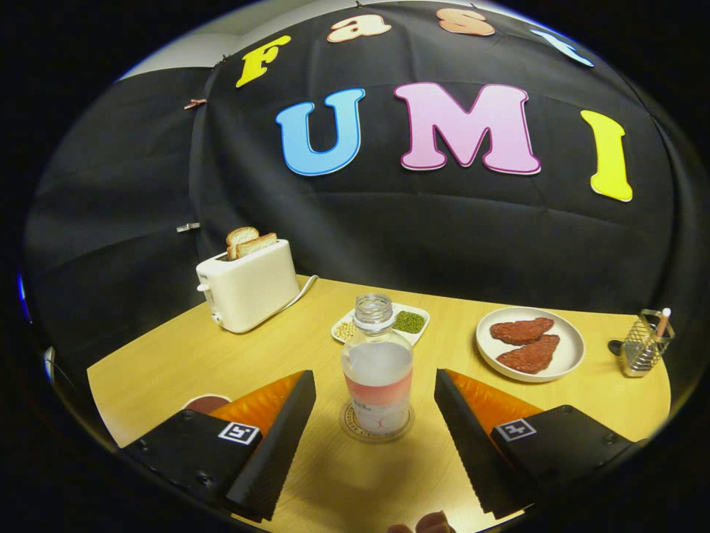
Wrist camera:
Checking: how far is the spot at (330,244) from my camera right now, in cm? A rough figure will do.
71 centimeters
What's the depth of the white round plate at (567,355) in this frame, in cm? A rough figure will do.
24 centimeters
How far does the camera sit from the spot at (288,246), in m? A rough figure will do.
0.53 meters
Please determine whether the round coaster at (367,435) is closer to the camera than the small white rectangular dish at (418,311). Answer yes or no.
yes
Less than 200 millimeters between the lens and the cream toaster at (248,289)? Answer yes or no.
no
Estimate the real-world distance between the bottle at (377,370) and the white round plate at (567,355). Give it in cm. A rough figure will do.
33 centimeters
